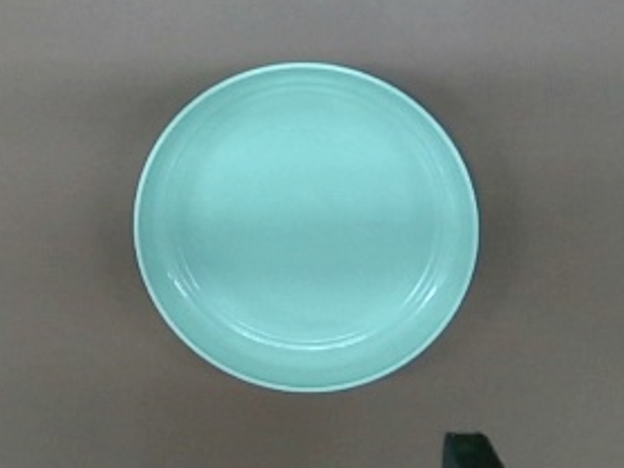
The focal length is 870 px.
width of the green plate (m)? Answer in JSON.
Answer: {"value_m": 0.197}
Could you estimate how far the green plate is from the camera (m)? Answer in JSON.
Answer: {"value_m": 0.522}
